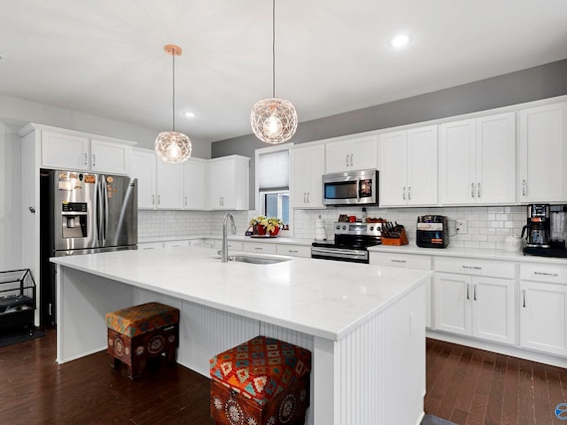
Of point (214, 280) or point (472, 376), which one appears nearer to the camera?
point (214, 280)

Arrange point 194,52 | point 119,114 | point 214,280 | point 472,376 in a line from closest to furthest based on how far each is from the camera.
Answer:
point 214,280 → point 472,376 → point 194,52 → point 119,114

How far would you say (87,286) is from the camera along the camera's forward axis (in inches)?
113

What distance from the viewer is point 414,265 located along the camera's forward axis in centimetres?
327

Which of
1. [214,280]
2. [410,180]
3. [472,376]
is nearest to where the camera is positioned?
[214,280]

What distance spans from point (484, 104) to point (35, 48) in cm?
438

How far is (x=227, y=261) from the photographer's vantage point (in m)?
2.49

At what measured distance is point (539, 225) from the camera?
8.98 feet

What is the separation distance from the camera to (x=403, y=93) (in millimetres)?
3792

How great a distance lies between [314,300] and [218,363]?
654 millimetres

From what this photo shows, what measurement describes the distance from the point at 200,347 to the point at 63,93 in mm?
3453

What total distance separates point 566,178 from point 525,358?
5.33 feet

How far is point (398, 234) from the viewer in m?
3.69

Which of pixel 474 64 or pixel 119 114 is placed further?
pixel 119 114

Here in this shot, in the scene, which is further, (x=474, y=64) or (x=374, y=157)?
(x=374, y=157)

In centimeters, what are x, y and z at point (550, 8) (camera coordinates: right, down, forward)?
(193, -147, 222)

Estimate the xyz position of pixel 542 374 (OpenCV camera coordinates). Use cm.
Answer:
(208, 130, 247)

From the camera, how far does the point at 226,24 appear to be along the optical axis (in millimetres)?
2488

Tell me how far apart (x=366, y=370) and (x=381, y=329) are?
19 centimetres

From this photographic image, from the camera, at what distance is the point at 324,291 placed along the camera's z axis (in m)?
1.55

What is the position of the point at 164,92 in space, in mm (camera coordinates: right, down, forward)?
(-1402, -1431, 3850)

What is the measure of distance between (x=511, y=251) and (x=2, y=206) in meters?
5.74

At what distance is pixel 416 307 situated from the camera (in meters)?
1.79
